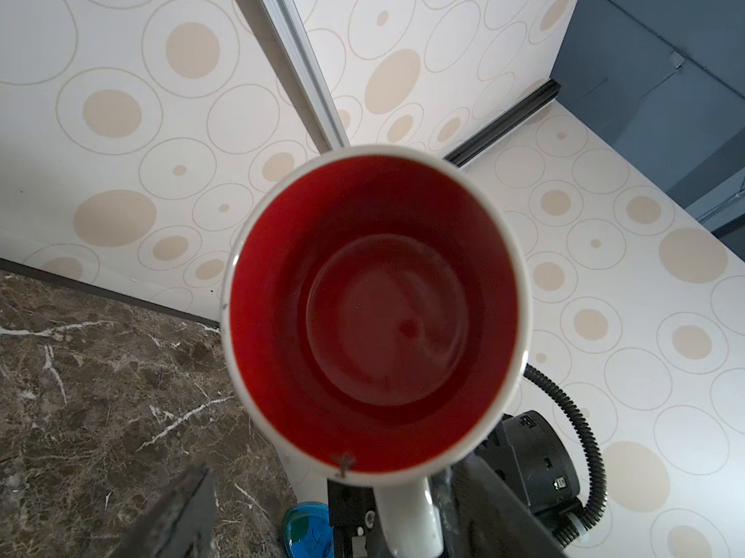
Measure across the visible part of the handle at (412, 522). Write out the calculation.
True span ≈ 1.7 cm
Edges: (382, 528), (439, 517)
Span in the image = sqrt((439 - 382)^2 + (528 - 517)^2) = 58 px
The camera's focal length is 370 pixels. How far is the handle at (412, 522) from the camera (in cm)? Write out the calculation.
Distance from the camera = focal length * true span / span in the image = 370 * 1.7 / 58 = 10.8 cm
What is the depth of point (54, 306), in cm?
45.8
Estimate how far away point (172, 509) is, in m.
0.073
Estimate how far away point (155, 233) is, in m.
0.577
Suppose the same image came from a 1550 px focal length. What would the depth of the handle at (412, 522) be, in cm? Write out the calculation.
Distance from the camera = focal length * true span / span in the image = 1550 * 1.7 / 58 = 45.4 cm
